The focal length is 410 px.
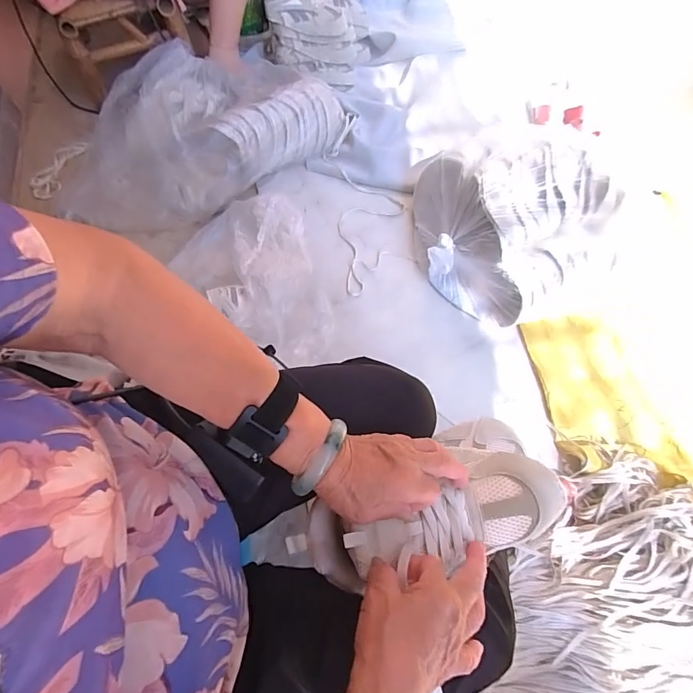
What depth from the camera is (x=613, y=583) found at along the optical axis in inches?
26.18

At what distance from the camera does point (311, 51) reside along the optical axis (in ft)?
3.609

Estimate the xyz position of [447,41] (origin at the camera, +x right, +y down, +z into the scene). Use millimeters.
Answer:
(312, -944, 1279)

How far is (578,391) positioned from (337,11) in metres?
1.117

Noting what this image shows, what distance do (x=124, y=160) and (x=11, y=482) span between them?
3.343 ft

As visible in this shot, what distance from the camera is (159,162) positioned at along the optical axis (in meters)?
0.945

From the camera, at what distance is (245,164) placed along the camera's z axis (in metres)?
0.924

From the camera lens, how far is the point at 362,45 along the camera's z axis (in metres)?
1.230

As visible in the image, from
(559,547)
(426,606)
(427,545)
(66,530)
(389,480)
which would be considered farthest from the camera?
(559,547)

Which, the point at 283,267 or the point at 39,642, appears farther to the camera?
the point at 283,267

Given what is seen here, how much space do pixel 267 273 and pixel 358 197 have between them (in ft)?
1.267

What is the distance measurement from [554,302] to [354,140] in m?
0.629

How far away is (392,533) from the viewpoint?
1.159 ft

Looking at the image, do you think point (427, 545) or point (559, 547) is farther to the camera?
point (559, 547)

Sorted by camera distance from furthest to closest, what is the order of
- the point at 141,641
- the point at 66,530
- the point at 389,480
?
the point at 389,480 > the point at 141,641 > the point at 66,530

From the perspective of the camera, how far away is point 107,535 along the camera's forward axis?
0.210 m

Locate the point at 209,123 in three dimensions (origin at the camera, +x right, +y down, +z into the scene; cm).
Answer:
(-30.2, -49.1, 90.9)

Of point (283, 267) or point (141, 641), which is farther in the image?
point (283, 267)

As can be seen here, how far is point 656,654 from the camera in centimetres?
63.2

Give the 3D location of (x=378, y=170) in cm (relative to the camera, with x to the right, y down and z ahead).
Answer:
(8.1, -44.8, 105.2)

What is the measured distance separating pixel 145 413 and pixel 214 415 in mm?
100

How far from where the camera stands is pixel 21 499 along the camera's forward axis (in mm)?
177

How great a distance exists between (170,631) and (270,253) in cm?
69.2
